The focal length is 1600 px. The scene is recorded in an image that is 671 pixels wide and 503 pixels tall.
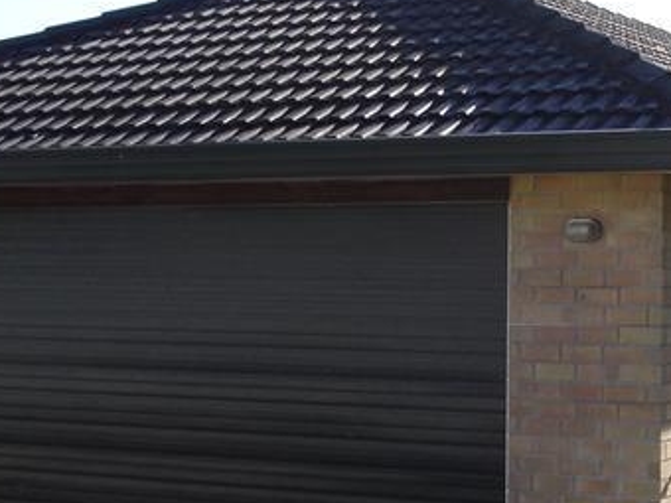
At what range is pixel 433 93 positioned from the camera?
984 centimetres

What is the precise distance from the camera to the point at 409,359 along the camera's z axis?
394 inches

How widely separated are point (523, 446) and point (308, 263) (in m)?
1.98

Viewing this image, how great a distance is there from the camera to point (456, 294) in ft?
32.2

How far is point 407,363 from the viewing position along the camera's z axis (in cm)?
1001

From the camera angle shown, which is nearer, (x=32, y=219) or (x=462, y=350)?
(x=462, y=350)

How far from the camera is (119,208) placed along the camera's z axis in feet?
36.7

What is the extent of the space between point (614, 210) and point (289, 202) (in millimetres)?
2327

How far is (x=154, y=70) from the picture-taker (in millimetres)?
11652

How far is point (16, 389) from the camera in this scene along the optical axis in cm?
1165

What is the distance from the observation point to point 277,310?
10.5 m

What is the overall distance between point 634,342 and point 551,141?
1280 mm

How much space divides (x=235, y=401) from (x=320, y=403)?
2.15 feet

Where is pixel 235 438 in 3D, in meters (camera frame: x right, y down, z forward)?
(-0.66, 1.25, 10.67)

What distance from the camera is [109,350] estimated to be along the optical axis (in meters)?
11.2

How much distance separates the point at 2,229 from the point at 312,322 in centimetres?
267

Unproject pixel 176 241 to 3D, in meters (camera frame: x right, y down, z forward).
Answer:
(-1.07, -0.06, 10.95)

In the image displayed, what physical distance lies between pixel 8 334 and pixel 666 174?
16.8 feet

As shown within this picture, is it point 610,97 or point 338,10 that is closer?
point 610,97

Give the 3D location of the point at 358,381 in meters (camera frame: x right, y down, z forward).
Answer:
(0.15, 0.83, 10.21)
